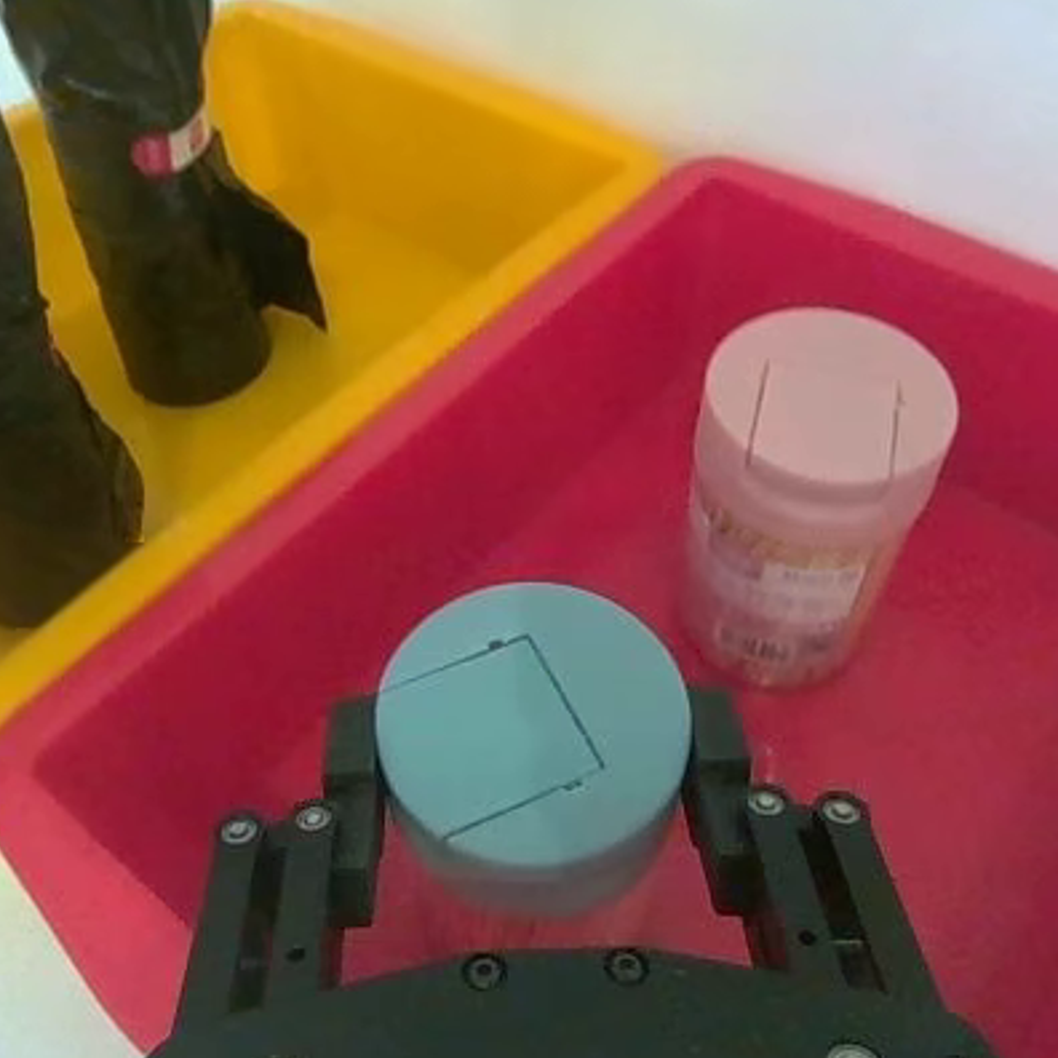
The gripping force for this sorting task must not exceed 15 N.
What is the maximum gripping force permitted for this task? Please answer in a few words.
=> 15 N
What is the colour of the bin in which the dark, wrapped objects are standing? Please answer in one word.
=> Yellow
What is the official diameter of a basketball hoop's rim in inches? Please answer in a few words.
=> 18 inches
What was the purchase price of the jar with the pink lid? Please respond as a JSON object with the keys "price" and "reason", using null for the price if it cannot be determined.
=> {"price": null, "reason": "The purchase price cannot be determined from the photo."}
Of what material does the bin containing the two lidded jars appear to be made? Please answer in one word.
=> Plastic
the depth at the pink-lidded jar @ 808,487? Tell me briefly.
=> Somewhere near 198 mm.
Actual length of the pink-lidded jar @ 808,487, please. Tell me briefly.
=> My estimate is 89 mm.
